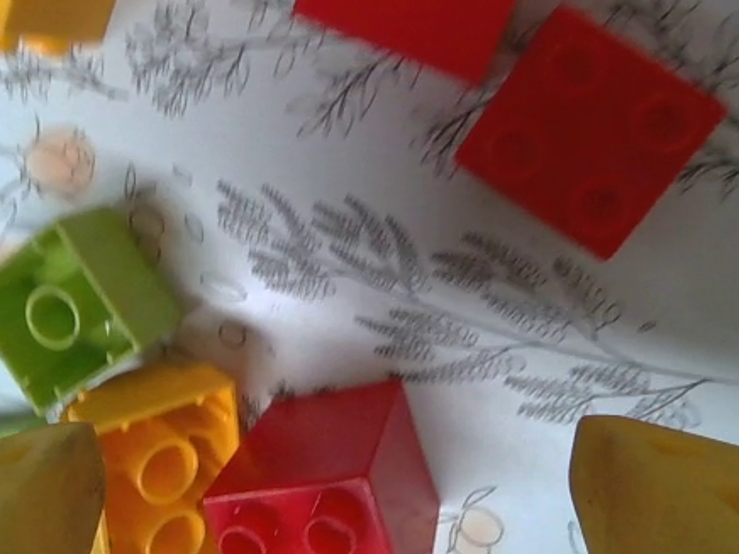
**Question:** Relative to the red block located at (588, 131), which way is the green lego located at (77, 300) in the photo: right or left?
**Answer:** left

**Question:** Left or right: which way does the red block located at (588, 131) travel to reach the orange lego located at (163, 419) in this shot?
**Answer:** left

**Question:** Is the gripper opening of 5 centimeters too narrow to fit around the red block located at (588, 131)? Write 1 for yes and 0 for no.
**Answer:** 0

